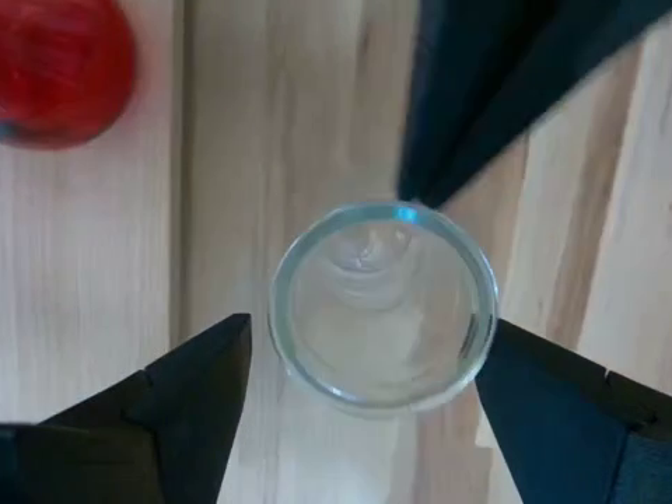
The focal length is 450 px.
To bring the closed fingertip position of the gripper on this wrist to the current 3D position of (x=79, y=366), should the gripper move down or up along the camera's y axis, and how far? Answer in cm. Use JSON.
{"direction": "down", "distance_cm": 3.1}

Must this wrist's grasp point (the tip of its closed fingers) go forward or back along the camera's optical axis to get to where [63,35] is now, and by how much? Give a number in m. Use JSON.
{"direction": "forward", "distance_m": 0.024}

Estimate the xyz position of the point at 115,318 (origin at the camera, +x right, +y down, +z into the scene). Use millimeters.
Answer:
(-96, 29, 195)

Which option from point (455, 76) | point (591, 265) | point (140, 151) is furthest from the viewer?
point (591, 265)

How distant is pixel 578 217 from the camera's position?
0.750 ft

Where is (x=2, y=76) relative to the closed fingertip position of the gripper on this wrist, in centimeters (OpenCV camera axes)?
(-10.1, -7.0, 1.5)

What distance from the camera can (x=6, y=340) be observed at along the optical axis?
7.76 inches

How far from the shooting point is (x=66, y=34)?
0.134 m

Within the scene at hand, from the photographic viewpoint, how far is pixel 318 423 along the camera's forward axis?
253mm

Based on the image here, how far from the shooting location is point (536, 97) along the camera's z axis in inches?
3.36

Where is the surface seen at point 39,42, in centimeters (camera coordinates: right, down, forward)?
(-8.5, -6.0, 12.7)

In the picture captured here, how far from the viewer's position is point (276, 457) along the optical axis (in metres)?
0.257

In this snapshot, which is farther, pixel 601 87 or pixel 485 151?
pixel 601 87

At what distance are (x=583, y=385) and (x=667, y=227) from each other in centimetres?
20.5

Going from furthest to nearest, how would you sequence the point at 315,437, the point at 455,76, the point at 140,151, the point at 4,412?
the point at 315,437, the point at 4,412, the point at 140,151, the point at 455,76

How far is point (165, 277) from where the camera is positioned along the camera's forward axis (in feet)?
0.627

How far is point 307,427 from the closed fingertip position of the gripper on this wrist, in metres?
0.166

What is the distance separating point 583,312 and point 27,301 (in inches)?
10.54

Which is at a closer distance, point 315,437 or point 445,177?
point 445,177

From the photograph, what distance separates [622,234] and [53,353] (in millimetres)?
277

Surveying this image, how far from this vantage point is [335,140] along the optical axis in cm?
22.4

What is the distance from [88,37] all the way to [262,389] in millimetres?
184

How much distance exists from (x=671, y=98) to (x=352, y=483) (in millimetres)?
258

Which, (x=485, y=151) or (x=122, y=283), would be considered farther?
(x=122, y=283)

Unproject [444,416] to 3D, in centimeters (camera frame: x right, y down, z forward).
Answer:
(6.0, 9.1, 25.1)

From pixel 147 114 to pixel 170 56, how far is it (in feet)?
0.078

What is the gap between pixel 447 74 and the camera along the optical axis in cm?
8.4
